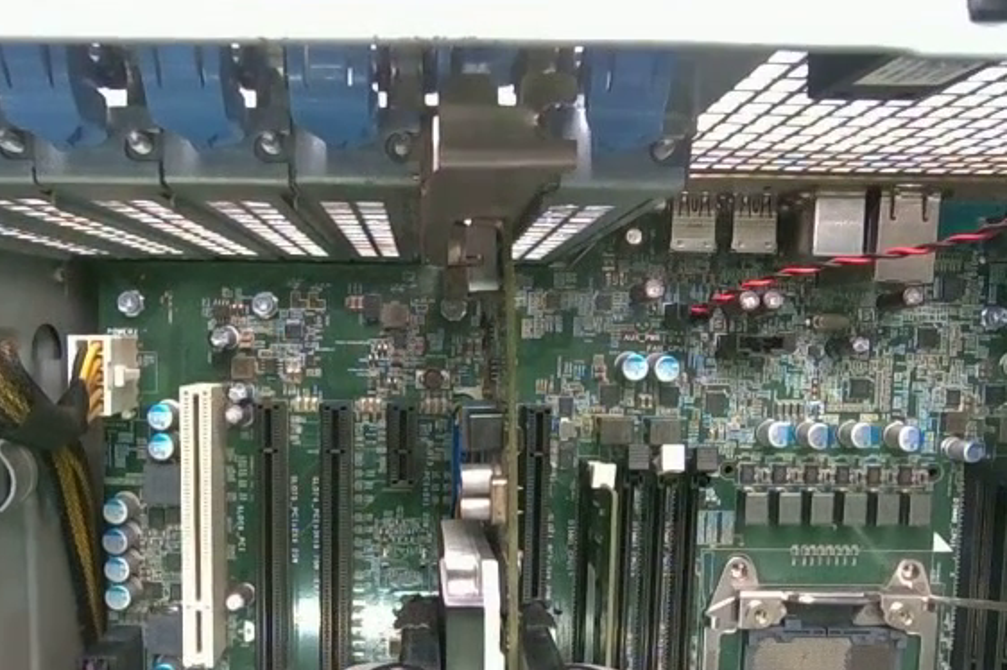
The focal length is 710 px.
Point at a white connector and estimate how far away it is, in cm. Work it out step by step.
Location: (201, 400)
Edge pixels: (202, 384), (204, 667)
Span in pixels = sqrt((204 - 202)**2 + (667 - 384)**2) = 283 px
Physical span ~ 8.6 cm
Depth = focal length * physical span / span in pixels = 710 * 8.6 / 283 = 21.6 cm
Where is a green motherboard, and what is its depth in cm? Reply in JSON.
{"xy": [662, 495], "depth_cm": 22.0}
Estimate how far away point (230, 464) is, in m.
0.22
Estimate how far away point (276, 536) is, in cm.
22.3
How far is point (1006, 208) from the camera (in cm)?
21.0
